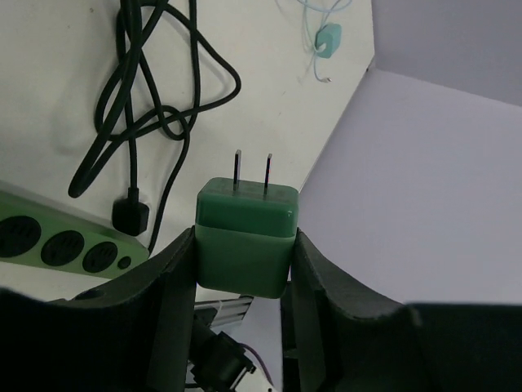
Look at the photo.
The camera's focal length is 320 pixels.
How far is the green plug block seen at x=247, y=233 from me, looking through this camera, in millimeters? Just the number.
125

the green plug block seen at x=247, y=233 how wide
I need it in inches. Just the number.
1.5

